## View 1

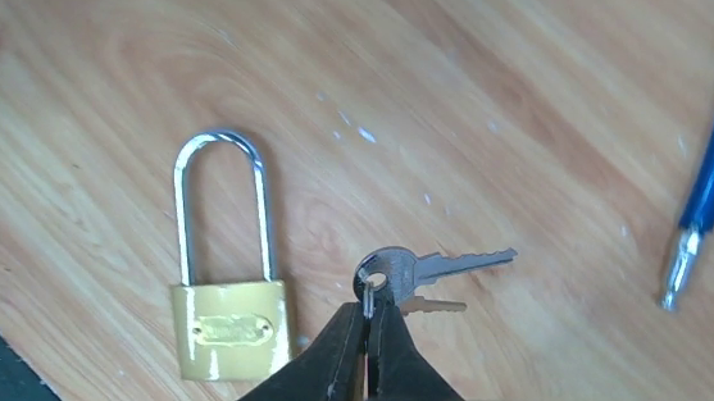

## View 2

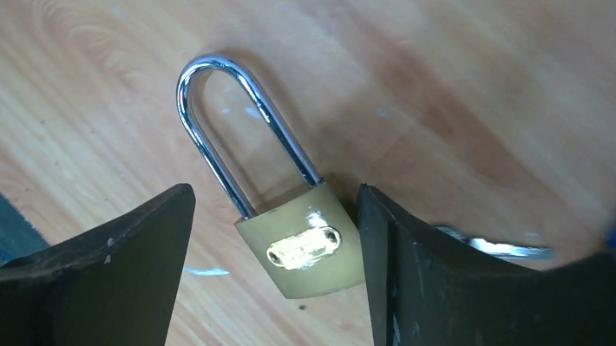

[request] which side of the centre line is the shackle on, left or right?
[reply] left
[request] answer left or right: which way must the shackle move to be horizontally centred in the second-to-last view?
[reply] right
